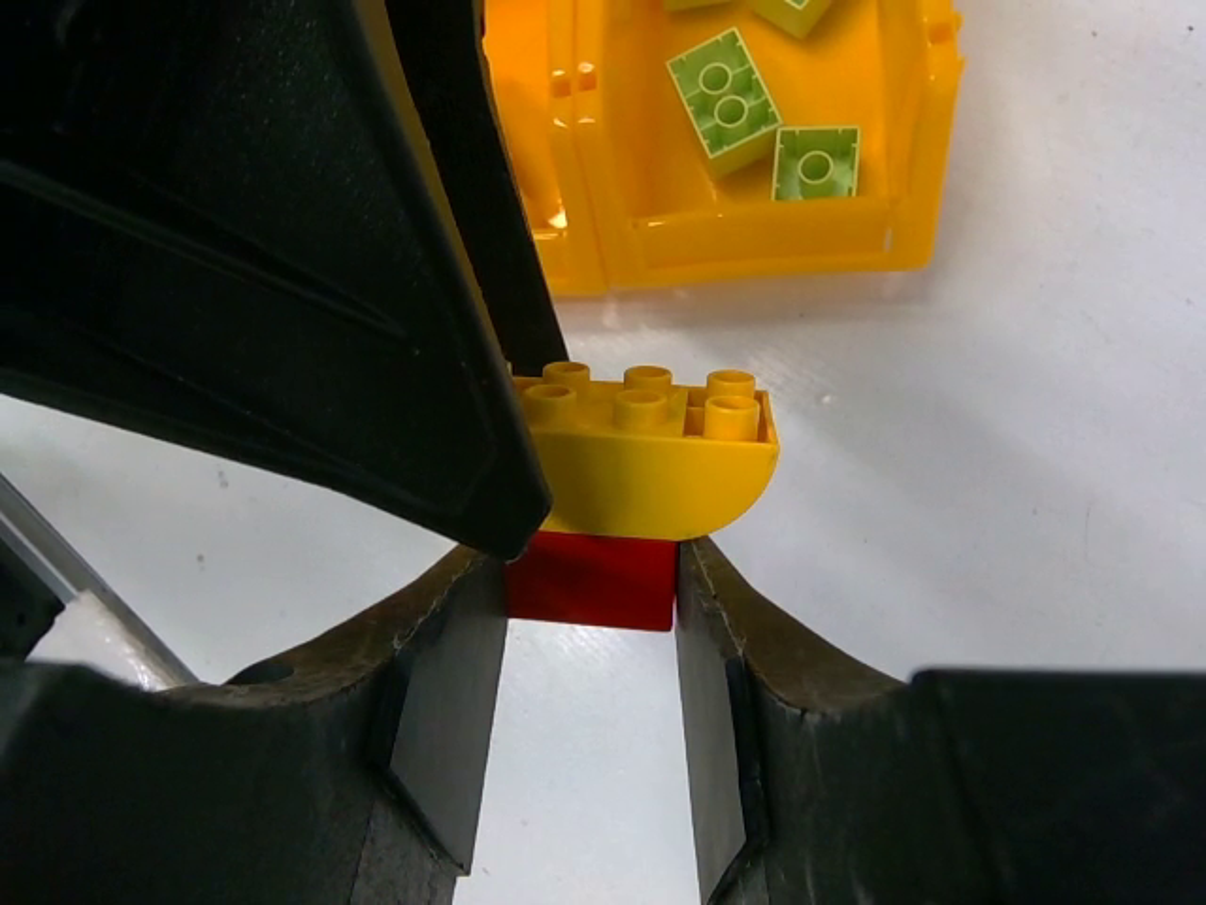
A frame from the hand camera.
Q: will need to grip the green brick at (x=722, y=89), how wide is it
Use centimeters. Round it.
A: 3
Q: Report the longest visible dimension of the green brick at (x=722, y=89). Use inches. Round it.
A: 2
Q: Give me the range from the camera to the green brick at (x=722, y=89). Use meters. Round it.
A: 0.29
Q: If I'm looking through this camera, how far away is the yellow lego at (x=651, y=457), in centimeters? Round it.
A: 12
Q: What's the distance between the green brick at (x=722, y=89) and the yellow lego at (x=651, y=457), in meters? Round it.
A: 0.22
